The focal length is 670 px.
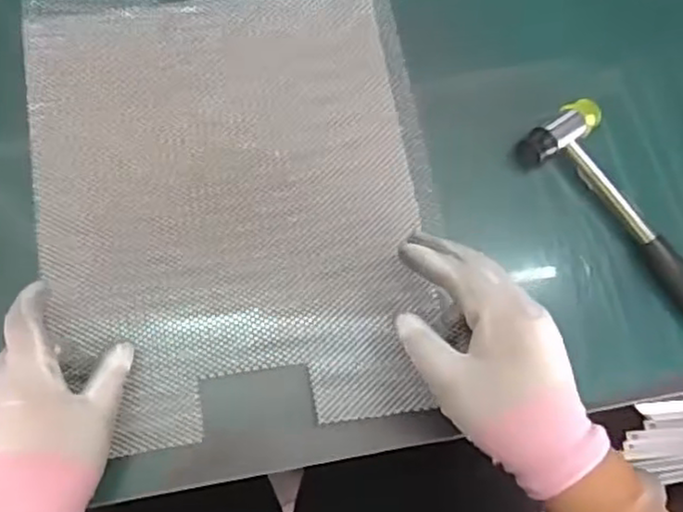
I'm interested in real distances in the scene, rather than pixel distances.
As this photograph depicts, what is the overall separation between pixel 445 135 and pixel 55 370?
31.10 inches

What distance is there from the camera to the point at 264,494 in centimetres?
65.6

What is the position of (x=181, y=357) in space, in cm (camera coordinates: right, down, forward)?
(-10.9, 6.9, 44.6)

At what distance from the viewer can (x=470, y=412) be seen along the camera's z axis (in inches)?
16.08

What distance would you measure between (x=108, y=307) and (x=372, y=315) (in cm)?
17.7

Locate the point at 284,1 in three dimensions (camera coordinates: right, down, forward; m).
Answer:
(-0.046, -0.199, 0.519)

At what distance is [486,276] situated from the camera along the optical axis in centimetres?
42.8

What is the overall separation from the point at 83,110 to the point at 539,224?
764 mm

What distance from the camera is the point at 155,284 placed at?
0.448 metres

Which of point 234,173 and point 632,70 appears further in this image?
point 632,70

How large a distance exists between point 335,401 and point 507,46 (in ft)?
2.115

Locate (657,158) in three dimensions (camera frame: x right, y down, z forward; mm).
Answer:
(369, -116, 860)

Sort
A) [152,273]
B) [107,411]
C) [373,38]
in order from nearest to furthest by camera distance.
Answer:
[107,411] < [152,273] < [373,38]

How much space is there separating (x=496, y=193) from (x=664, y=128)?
0.876 ft

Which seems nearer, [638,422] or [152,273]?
[152,273]

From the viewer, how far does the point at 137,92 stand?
0.468 meters

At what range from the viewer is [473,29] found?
938 mm

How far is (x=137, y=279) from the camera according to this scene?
17.46 inches

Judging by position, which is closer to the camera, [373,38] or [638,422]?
[373,38]

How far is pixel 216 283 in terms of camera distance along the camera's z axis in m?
0.464

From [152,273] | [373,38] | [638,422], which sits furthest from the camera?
[638,422]

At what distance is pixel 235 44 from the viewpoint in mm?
500

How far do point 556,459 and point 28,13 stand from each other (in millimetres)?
447
